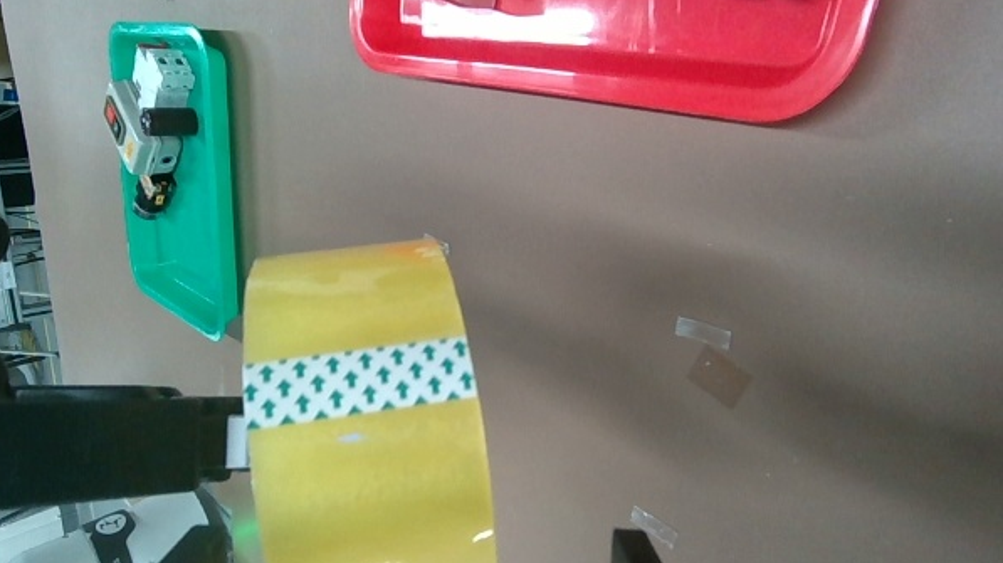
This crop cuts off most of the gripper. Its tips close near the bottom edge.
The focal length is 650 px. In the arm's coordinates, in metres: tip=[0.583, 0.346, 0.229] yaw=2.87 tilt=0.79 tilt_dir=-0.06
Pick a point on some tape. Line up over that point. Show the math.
Tape: pixel (375, 456)
Spot straight below the gripper: (770, 334)
Gap right in the picture ≈ -0.029 m
Gap up in the picture ≈ 0.011 m (measured parallel to the ground, though from here the point appears below the landing spot)
Picture right, in the arm's axes = (cos(yaw), sin(yaw)) = (cos(2.87), sin(2.87)) = (-0.963, 0.268)
Picture up, in the arm's axes = (-sin(yaw), cos(yaw)) = (-0.268, -0.963)
Move = gap right × picture right + gap up × picture up = -0.029 × (-0.963, 0.268) + 0.011 × (-0.268, -0.963) = (0.025, -0.018) m
New position = tip + move = (0.583, 0.346) + (0.025, -0.018) = (0.608, 0.328) m
Length of the move = √(0.025² + (-0.018)²) = 0.031 m
Already lined up (within 0.02 m)? 0.031 ≥ 0.02, so no
